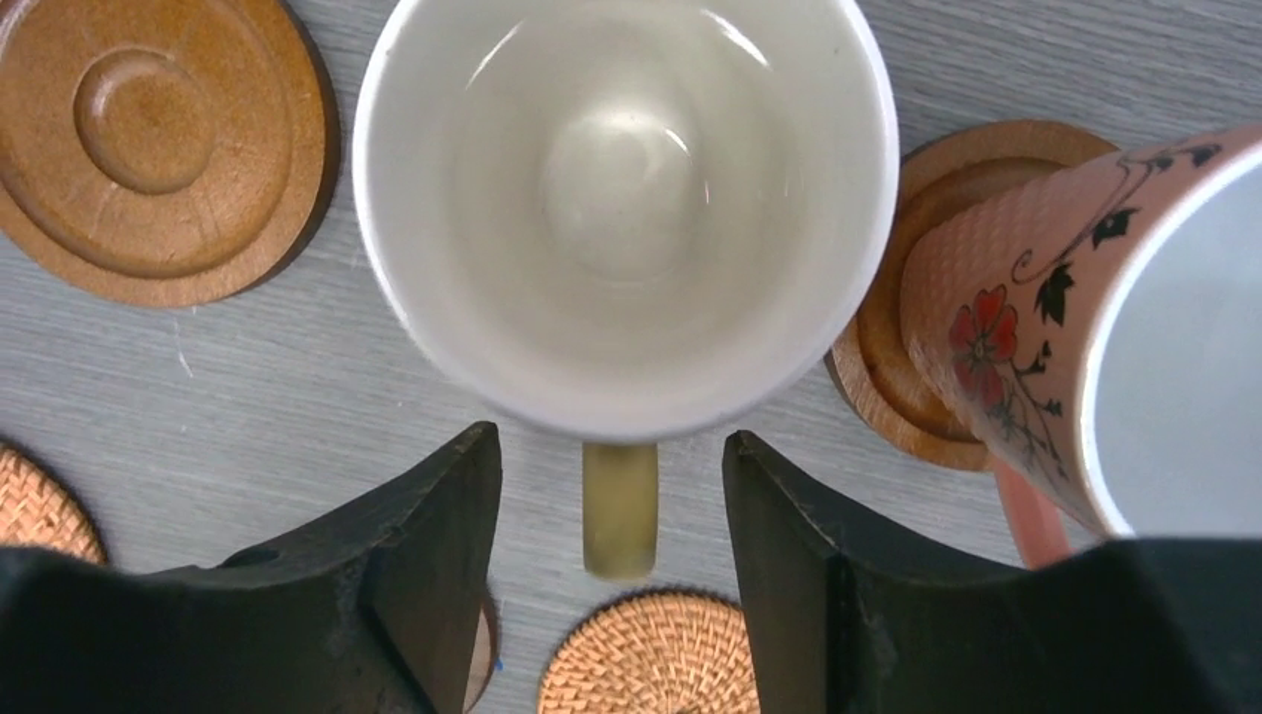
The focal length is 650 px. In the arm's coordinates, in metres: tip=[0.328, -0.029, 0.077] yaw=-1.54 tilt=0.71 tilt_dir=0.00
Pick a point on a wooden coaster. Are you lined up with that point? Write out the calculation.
Wooden coaster: pixel (173, 137)
Going straight down, the gripper lands at: (610, 443)
Offset right in the image ≈ -0.130 m
Offset up in the image ≈ 0.079 m
Image right, in the arm's axes = (cos(yaw), sin(yaw)) = (cos(-1.54), sin(-1.54)) = (0.031, -1.000)
Image up, in the arm's axes = (-sin(yaw), cos(yaw)) = (1.000, 0.031)
Move = offset right × image right + offset up × image up = -0.130 × (0.031, -1.000) + 0.079 × (1.000, 0.031) = (0.075, 0.132) m
New position = tip + move = (0.328, -0.029) + (0.075, 0.132) = (0.403, 0.103) m
Distance to move = √(0.075² + 0.132²) = 0.152 m
Lined up (within 0.02 m)? 0.152 ≥ 0.02, so no
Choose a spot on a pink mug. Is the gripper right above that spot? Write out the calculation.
Pink mug: pixel (1079, 313)
Going straight down, the gripper lands at: (610, 443)
Offset right in the image ≈ 0.074 m
Offset up in the image ≈ 0.034 m
Image right, in the arm's axes = (cos(yaw), sin(yaw)) = (cos(-1.54), sin(-1.54)) = (0.031, -1.000)
Image up, in the arm's axes = (-sin(yaw), cos(yaw)) = (1.000, 0.031)
Move = offset right × image right + offset up × image up = 0.074 × (0.031, -1.000) + 0.034 × (1.000, 0.031) = (0.036, -0.073) m
New position = tip + move = (0.328, -0.029) + (0.036, -0.073) = (0.364, -0.102) m
Distance to move = √(0.036² + (-0.073)²) = 0.081 m
Lined up (within 0.02 m)? 0.081 ≥ 0.02, so no
